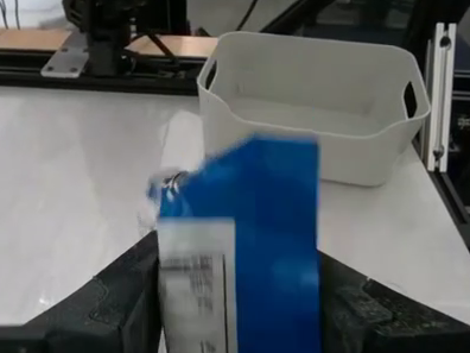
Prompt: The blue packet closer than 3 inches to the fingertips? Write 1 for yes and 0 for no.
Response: 1

